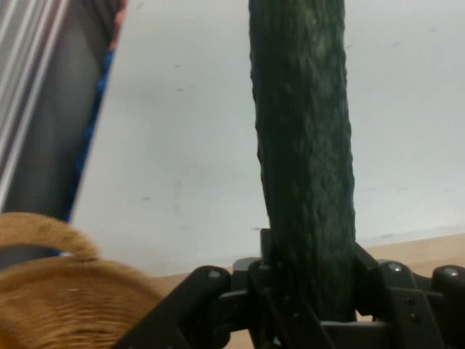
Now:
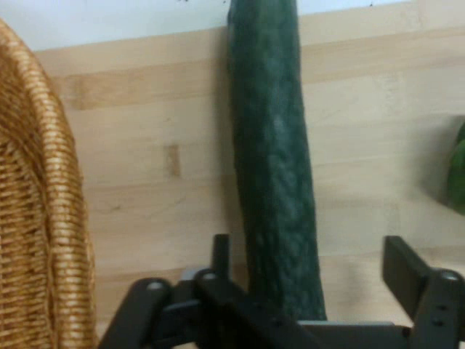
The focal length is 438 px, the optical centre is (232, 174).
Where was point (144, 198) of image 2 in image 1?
out of view
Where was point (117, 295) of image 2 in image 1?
out of view
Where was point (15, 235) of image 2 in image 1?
out of view
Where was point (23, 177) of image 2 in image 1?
out of view
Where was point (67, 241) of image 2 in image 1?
out of view
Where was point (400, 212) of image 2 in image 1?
out of view
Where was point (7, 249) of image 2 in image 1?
out of view
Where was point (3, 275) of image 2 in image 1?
out of view
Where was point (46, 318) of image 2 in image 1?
out of view
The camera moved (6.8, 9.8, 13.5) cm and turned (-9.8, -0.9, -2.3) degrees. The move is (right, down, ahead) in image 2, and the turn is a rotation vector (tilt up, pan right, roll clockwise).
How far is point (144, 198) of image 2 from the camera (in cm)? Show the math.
Same point in image 1: out of view, so can't triangulate
Depth by eye ≈ 24.8 cm
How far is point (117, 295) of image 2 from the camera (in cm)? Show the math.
Same point in image 1: out of view, so can't triangulate
Depth by eye ≈ 23.7 cm
